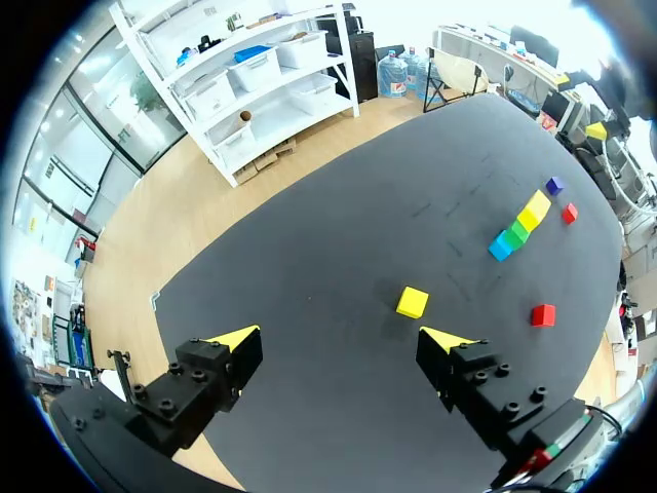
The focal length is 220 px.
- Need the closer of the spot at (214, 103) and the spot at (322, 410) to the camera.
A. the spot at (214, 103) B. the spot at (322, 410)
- B
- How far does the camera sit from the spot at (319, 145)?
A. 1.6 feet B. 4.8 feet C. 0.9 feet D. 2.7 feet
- B
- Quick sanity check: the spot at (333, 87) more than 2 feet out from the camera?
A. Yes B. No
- A
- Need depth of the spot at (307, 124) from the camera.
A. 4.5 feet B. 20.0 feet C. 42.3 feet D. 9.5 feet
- A
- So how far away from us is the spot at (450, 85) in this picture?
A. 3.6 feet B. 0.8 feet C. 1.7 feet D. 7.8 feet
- A
